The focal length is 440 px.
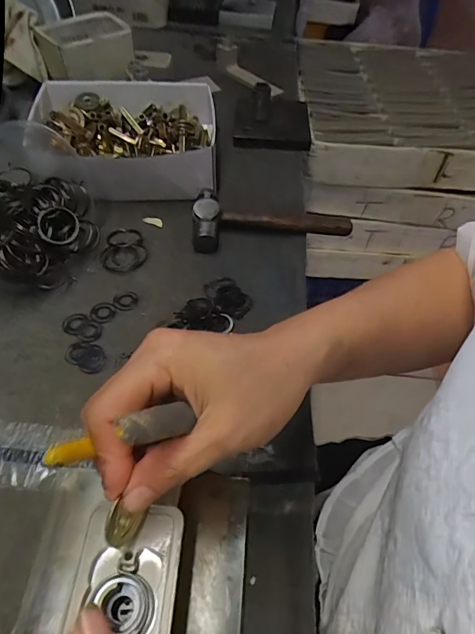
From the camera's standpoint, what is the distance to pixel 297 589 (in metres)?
0.27

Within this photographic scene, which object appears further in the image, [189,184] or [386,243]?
[386,243]

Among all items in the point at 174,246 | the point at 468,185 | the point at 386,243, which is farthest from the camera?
the point at 386,243

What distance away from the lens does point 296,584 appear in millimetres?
268

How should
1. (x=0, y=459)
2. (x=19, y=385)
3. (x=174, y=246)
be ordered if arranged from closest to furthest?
(x=0, y=459), (x=19, y=385), (x=174, y=246)

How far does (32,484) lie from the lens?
0.969ft

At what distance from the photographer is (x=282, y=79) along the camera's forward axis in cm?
78.0

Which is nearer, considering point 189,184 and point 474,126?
point 189,184

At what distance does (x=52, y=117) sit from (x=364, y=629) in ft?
1.78

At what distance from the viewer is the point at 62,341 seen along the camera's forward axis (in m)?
0.37

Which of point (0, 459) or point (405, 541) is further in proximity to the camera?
point (0, 459)

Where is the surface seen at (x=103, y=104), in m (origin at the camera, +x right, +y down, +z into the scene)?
(-0.156, -0.249, 0.511)

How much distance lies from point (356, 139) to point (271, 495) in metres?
0.71

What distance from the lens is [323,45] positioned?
3.436 feet

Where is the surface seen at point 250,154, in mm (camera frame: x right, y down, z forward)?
(16, -207, 558)

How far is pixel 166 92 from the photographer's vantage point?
52.7 cm

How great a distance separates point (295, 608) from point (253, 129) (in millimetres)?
507

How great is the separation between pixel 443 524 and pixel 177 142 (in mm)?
462

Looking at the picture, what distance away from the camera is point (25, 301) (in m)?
0.39

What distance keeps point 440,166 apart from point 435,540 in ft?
2.65

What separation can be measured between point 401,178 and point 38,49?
0.65 m

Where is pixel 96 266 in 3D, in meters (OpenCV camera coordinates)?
(-0.136, -0.049, 0.422)

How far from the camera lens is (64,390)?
34.2 centimetres
